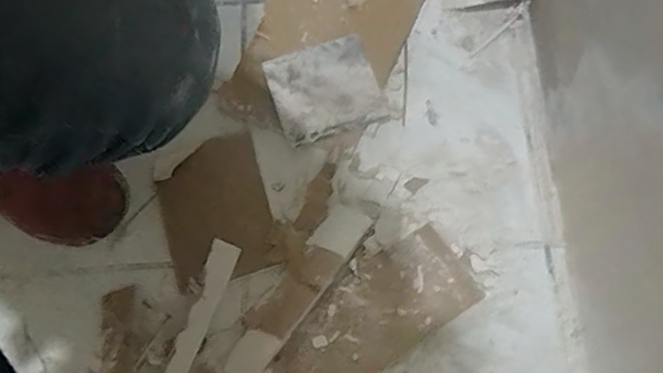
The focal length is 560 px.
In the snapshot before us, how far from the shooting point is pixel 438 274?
1.766 feet

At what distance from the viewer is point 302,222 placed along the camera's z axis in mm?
566

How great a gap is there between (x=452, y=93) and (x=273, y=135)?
20.0 cm

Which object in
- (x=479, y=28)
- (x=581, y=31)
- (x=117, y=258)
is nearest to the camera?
(x=581, y=31)

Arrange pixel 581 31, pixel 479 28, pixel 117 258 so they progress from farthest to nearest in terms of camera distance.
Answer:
pixel 479 28 > pixel 117 258 > pixel 581 31

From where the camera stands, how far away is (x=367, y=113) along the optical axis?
60.1cm

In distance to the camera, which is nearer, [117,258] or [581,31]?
[581,31]

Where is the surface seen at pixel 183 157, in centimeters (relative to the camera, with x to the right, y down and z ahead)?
(-15.8, -3.1, 59.9)

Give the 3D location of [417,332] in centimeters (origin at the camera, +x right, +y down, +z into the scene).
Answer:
(8.2, 13.7, 52.7)

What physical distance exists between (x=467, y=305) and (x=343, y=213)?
14.9cm

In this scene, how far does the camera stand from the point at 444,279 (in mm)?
537

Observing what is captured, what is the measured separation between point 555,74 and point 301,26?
0.916 feet

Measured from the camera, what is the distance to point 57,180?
20.98 inches

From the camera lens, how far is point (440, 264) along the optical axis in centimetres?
54.0

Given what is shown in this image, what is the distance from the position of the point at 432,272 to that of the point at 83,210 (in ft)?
1.113

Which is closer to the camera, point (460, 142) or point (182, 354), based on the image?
point (182, 354)

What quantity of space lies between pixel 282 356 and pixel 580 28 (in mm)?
407

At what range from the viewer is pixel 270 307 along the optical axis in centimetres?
52.5

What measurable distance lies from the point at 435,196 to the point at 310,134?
14.5 centimetres

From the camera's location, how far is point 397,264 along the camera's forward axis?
21.40 inches

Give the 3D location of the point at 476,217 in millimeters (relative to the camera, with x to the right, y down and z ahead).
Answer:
(148, 31, 569)

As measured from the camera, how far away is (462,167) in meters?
0.589

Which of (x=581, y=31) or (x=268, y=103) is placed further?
(x=268, y=103)
